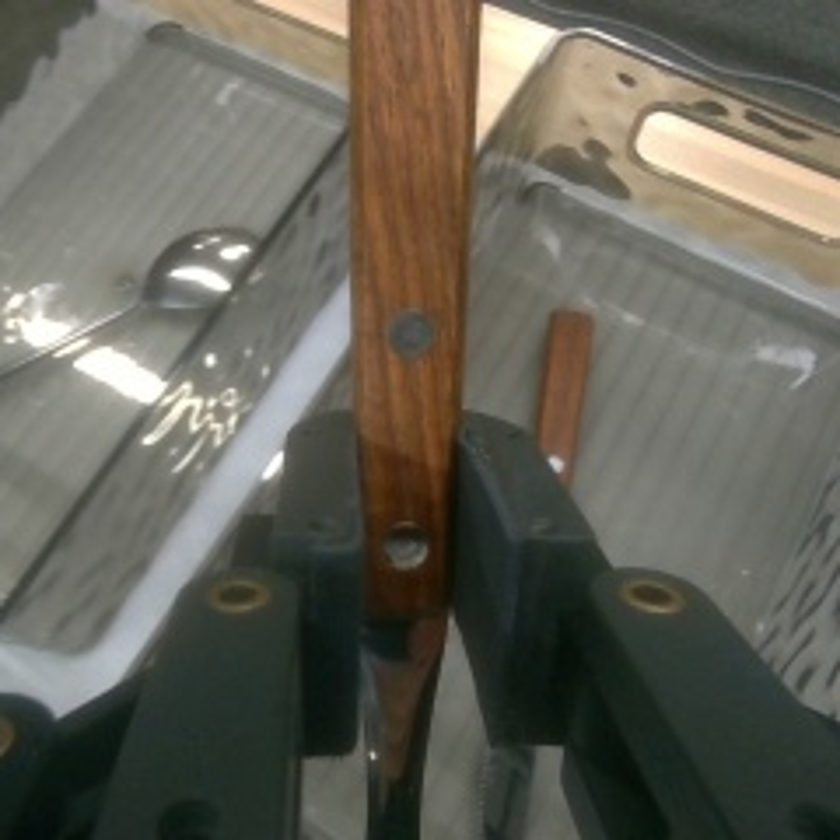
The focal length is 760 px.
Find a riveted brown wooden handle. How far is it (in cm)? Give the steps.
Pixel: (414, 36)
Edge pixels: (355, 309), (463, 309)
Size in the image = 463 - 355 = 108 px
Real size ≈ 1.1 cm
Depth = focal length × real size / size in the image = 760 × 1.1 / 108 = 7.7 cm
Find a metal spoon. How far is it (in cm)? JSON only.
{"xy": [194, 274], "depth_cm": 31.1}
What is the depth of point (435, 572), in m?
0.085
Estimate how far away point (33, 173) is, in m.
0.336
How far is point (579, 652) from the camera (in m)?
0.071
